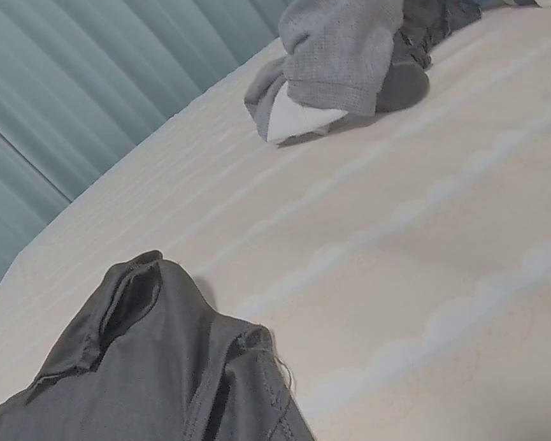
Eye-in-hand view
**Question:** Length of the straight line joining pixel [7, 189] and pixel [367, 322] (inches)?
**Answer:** 67.3 inches

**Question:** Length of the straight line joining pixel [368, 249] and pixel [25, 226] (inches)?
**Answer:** 67.6 inches

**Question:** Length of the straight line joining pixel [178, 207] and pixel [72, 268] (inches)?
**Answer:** 9.6 inches

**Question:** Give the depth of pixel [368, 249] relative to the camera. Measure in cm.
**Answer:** 20.1 centimeters

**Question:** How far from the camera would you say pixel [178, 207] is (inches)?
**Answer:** 16.1 inches

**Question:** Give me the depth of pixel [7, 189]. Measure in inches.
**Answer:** 49.5 inches

